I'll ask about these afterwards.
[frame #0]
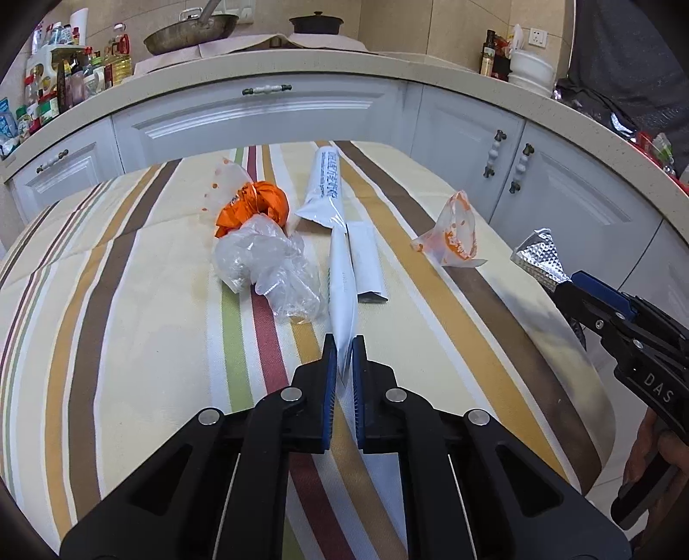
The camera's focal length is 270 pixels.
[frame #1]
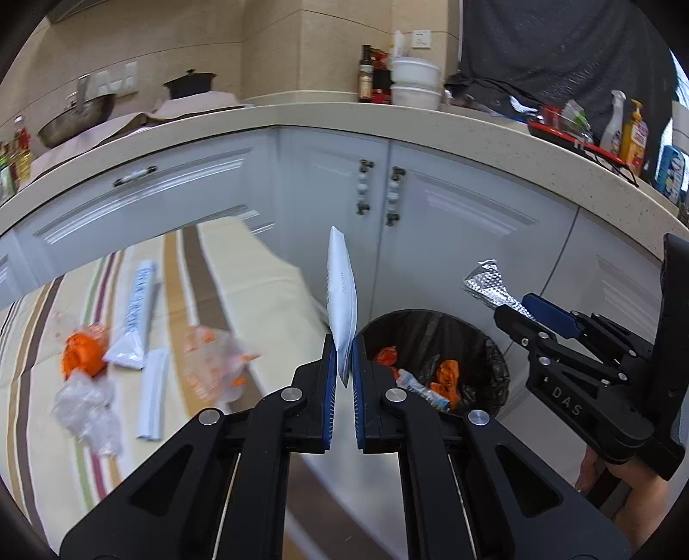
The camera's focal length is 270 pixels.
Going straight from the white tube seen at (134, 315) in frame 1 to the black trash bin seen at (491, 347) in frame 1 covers 517 millimeters.
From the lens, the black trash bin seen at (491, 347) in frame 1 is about 411 millimeters away.
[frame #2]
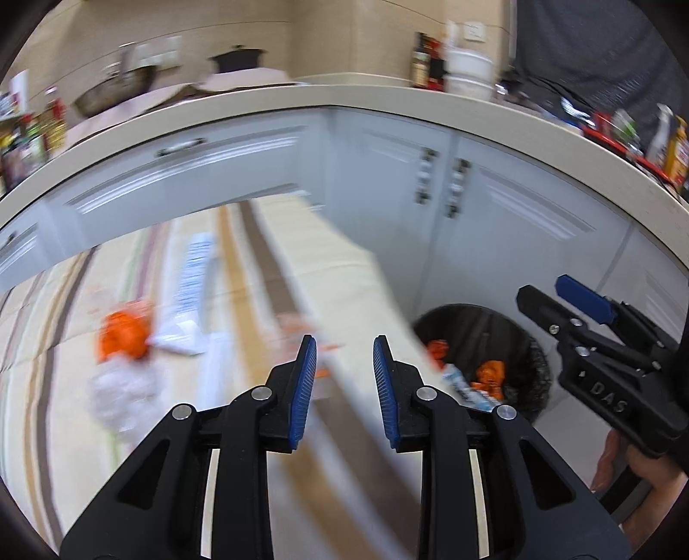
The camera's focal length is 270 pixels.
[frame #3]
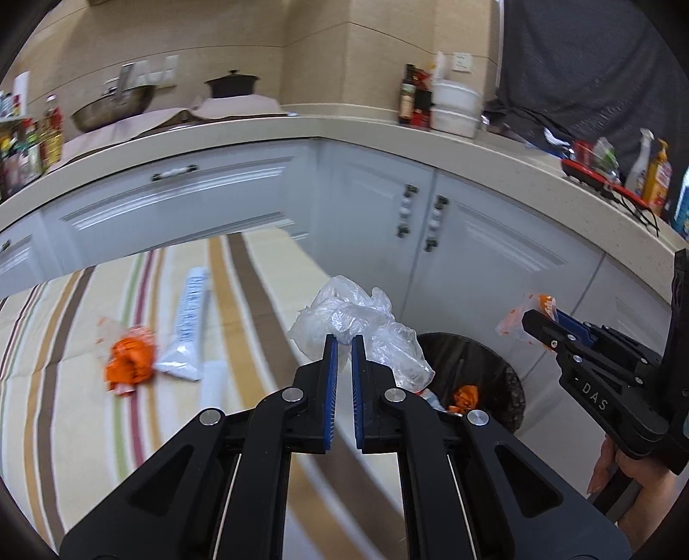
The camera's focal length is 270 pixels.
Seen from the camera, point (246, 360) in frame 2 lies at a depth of 179 millimeters.
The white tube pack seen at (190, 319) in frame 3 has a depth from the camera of 220 millimeters.
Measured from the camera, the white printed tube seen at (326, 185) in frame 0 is 227 millimeters away.
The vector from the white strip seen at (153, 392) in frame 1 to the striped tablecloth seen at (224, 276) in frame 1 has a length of 159 millimeters.
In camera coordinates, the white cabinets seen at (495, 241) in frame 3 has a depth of 409 millimeters.
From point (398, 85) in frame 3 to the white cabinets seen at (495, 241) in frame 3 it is 787 millimeters.
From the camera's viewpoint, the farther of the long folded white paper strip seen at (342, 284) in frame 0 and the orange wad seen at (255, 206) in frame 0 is the orange wad.
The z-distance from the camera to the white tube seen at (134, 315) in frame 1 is 190 millimeters.
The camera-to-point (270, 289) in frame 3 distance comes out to 306 millimeters.
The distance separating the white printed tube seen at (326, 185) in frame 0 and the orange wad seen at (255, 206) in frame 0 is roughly 76 millimeters.
